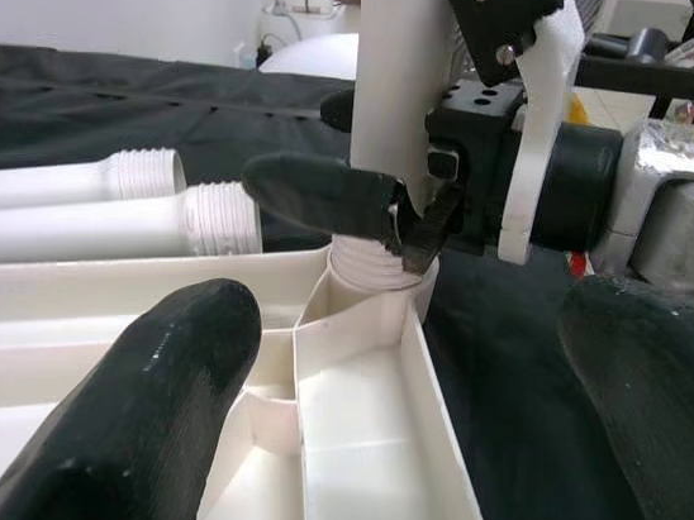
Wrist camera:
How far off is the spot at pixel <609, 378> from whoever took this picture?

8.1 cm

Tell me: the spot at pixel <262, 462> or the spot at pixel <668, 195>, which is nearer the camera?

the spot at pixel <668, 195>

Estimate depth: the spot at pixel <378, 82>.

19.5 cm

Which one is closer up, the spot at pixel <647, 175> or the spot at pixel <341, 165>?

the spot at pixel <647, 175>

